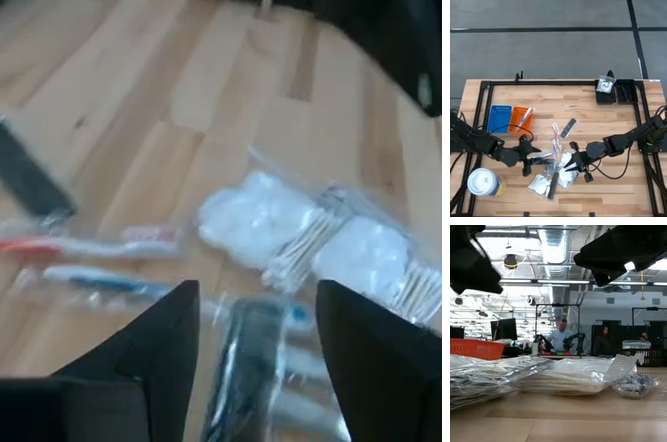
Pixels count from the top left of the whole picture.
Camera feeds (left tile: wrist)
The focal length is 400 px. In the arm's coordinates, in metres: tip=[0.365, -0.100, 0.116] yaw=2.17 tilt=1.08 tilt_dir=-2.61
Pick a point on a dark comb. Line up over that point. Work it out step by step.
Dark comb: pixel (251, 368)
Going straight down, the gripper lands at: (220, 419)
Error right in the image ~ 0.015 m
Error up in the image ~ 0.026 m
Image right, in the arm's axes = (cos(yaw), sin(yaw)) = (cos(2.17), sin(2.17)) = (-0.564, 0.826)
Image up, in the arm's axes = (-sin(yaw), cos(yaw)) = (-0.826, -0.564)
Move = error right * image right + error up * image up = 0.015 * (-0.564, 0.826) + 0.026 * (-0.826, -0.564) = (-0.030, -0.002) m
New position = tip + move = (0.365, -0.100) + (-0.030, -0.002) = (0.335, -0.102) m
Length of the move = sqrt((-0.030)**2 + (-0.002)**2) = 0.030 m
Lined up to begin with (within 0.02 m)? 0.030 >= 0.02, so no
